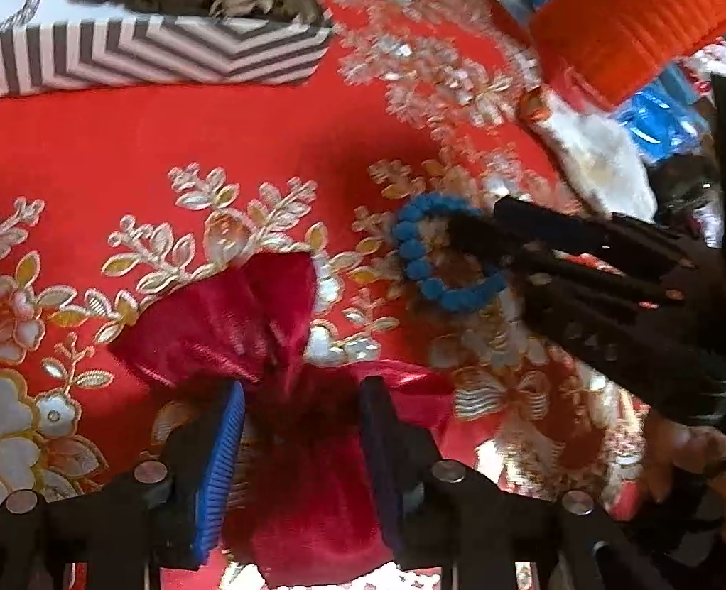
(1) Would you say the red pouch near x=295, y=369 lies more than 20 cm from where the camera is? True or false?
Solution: False.
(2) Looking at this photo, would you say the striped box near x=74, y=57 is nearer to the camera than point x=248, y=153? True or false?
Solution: True.
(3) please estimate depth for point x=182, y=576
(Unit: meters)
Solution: 0.106 m.
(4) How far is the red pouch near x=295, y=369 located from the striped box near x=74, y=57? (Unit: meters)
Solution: 0.140 m.
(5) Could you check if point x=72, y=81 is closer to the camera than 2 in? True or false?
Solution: False.
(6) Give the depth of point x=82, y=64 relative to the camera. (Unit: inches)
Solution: 4.9 in.
